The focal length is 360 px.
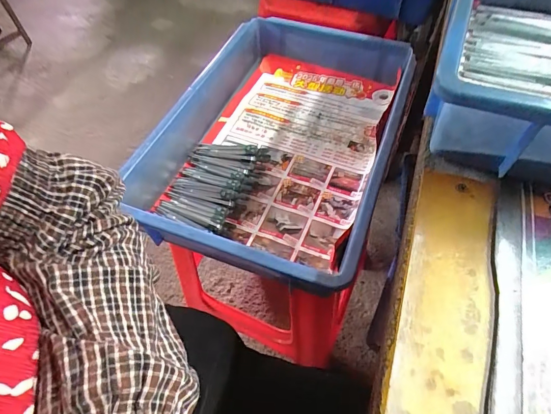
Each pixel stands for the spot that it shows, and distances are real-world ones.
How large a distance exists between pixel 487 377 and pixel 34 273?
0.909 feet

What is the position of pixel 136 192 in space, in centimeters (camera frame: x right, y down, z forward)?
(-18.4, -2.0, 48.0)

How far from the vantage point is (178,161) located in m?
0.53

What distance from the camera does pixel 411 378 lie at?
0.694 ft

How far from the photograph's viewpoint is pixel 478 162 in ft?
0.95

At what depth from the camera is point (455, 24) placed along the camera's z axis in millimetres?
281

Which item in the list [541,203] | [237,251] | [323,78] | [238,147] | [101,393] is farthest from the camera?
[323,78]

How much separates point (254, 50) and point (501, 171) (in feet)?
1.61

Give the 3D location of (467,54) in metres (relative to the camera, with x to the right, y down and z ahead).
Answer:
(0.197, -0.156, 0.371)

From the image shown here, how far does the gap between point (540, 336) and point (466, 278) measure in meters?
0.05

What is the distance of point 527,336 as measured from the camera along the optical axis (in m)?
0.22

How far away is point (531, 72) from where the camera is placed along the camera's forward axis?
1.147 ft

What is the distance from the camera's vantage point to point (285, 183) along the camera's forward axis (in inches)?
19.75

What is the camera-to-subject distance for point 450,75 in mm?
247

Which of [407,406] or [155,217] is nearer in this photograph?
[407,406]

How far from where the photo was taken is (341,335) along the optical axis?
2.773 ft

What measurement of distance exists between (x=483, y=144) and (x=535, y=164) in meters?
0.04

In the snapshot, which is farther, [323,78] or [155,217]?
[323,78]

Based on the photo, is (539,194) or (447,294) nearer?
(447,294)

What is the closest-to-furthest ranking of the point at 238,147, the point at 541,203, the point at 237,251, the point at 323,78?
the point at 541,203 → the point at 237,251 → the point at 238,147 → the point at 323,78

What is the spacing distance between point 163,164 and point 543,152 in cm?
43.9

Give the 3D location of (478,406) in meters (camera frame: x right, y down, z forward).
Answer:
(0.114, 0.112, 0.203)

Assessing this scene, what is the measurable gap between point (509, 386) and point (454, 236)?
0.10 metres
